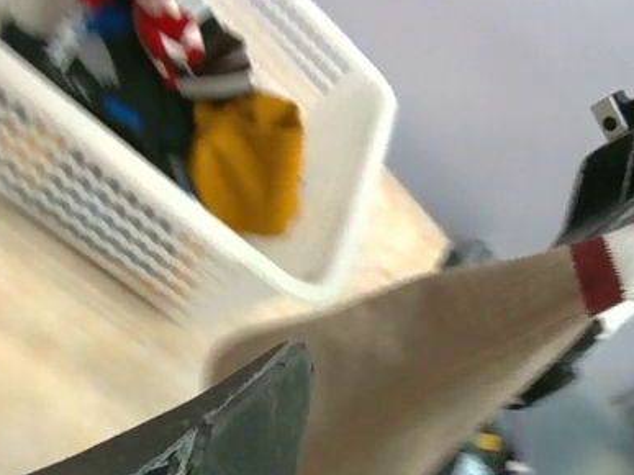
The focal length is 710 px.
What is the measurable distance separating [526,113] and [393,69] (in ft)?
0.539

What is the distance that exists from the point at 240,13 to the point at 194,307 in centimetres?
31.0

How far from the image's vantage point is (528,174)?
819 mm

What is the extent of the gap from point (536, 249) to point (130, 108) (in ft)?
1.721

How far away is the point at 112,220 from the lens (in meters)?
0.410

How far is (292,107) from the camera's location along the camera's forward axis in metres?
0.505

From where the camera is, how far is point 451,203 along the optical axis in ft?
2.846

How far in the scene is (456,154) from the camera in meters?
0.845

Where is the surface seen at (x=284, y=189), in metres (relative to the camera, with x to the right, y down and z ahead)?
(-0.020, -0.033, 0.505)

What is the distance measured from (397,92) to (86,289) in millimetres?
509

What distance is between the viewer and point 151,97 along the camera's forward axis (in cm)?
52.3

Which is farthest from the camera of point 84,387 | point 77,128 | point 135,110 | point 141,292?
point 135,110

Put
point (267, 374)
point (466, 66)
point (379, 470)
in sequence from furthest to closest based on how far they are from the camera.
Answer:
point (466, 66)
point (379, 470)
point (267, 374)

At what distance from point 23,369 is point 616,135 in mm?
304

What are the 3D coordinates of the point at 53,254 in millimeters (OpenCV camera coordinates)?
(-143, 10, 438)

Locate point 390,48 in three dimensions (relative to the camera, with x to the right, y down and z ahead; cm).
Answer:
(8.8, -22.0, 83.5)

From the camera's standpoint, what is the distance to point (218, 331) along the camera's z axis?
0.484m

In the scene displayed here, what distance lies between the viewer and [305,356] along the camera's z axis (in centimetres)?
14.8

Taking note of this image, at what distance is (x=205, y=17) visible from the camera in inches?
25.15

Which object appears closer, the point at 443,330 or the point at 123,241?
the point at 443,330

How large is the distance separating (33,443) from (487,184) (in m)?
0.606

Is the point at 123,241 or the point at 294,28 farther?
the point at 294,28

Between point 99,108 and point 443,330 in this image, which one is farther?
point 99,108
